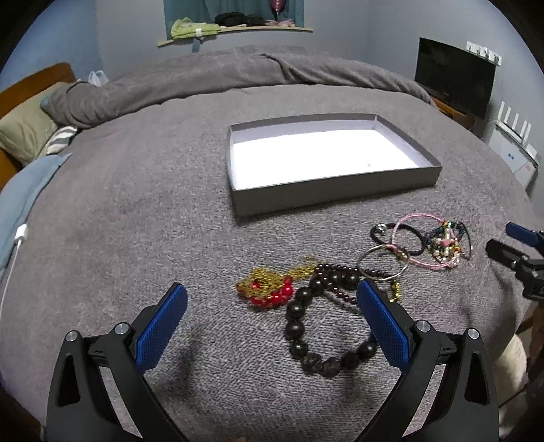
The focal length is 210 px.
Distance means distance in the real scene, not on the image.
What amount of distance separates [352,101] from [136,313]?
0.678m

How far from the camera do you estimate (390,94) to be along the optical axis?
62.2cm

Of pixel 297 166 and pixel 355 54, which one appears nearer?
pixel 297 166

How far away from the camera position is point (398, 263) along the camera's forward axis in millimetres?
169

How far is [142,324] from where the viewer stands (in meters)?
0.070

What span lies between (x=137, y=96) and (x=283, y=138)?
68.3cm

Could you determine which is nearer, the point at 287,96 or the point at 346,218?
the point at 346,218

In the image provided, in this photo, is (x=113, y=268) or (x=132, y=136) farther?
(x=132, y=136)

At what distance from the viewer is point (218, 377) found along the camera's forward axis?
0.375 feet

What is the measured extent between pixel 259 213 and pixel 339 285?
10.9cm

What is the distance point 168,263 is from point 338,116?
1.192ft

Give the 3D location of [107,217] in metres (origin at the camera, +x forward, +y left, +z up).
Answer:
(0.236, 0.239, 0.011)

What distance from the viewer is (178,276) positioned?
0.563 feet

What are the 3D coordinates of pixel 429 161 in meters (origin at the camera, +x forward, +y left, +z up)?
(0.247, -0.244, 0.099)

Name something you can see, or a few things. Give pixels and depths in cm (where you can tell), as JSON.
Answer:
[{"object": "dark wooden bead bracelet", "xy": [299, 326]}, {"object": "black hair tie", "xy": [405, 238]}, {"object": "shallow grey box", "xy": [335, 192], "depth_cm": 21.6}, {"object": "pink cord bracelet", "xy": [439, 244]}, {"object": "black screen", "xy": [454, 76]}, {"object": "silver ring bangle", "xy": [383, 261]}]

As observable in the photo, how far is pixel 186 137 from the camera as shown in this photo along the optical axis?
0.375 m

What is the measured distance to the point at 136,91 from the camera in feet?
1.866

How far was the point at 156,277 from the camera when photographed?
0.170 meters
